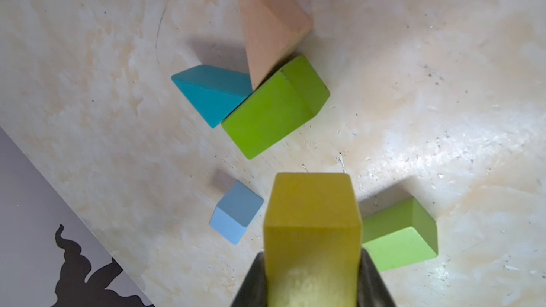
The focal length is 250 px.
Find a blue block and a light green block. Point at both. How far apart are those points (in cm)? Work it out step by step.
Blue block: pixel (214, 88), depth: about 15.1 cm
Light green block: pixel (288, 100), depth: about 13.3 cm
Difference across the image: about 4.7 cm
Depth difference = 15.1 - 13.3 = 1.8 cm
Total distance = sqrt(difference across the image^2 + depth difference^2) = sqrt(4.7^2 + 1.8^2) = 5.0 cm
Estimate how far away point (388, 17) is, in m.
0.127
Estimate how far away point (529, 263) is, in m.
0.154
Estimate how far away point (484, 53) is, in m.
0.118
